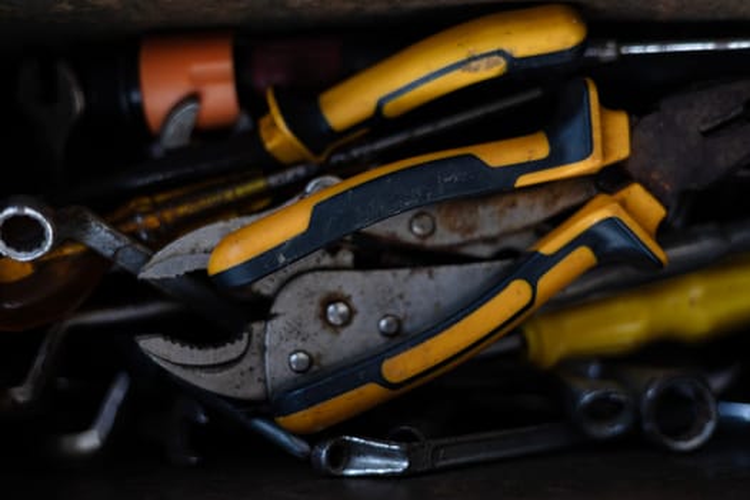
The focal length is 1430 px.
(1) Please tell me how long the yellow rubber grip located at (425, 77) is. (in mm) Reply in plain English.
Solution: About 99 mm.
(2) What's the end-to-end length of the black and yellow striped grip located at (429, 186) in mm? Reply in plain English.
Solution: 125 mm or so.
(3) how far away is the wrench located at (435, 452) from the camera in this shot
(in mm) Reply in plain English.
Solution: Roughly 412 mm from the viewpoint.
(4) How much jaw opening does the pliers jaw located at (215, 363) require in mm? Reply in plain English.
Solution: Best guess: 13 mm.
